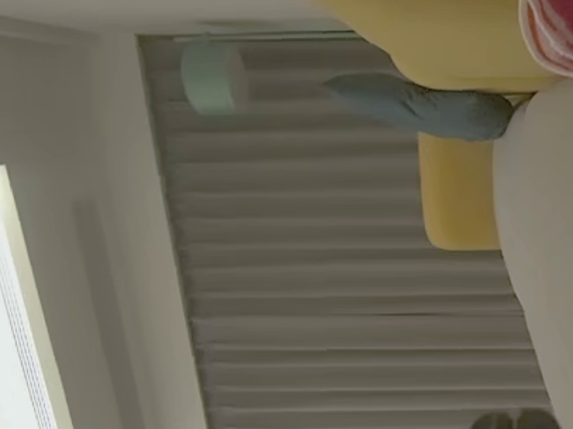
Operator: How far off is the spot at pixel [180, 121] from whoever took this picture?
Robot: Somewhere near 413.2 centimeters.
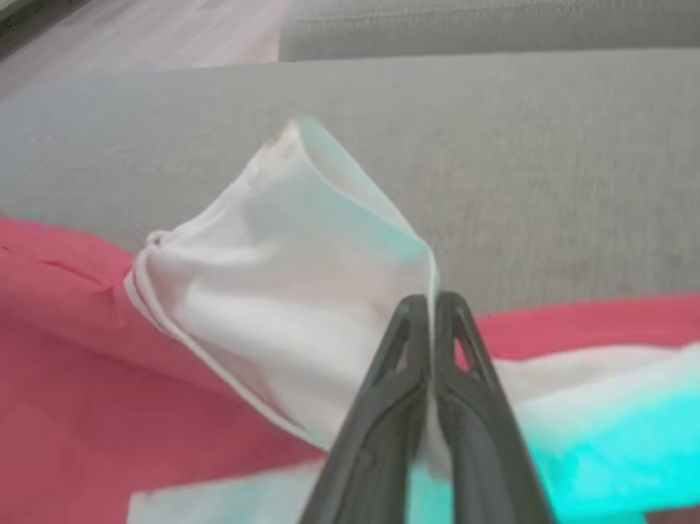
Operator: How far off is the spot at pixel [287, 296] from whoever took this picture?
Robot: Somewhere near 11.2 centimeters.
